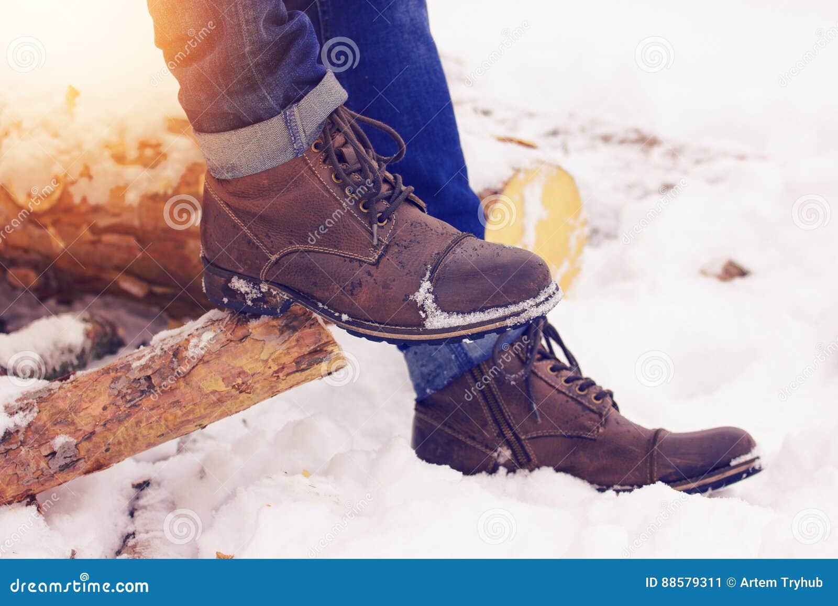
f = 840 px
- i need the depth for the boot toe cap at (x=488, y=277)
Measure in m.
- 0.648 meters
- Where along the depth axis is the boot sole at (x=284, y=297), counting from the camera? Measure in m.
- 0.691 meters
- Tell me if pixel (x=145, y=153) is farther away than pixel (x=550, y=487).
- Yes
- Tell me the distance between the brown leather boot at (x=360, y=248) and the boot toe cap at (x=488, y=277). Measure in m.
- 0.107 meters
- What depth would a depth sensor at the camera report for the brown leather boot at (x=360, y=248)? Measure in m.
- 0.670 meters
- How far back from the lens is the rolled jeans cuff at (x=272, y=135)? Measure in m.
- 0.640 meters
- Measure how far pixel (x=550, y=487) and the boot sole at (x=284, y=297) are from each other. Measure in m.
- 0.282 meters
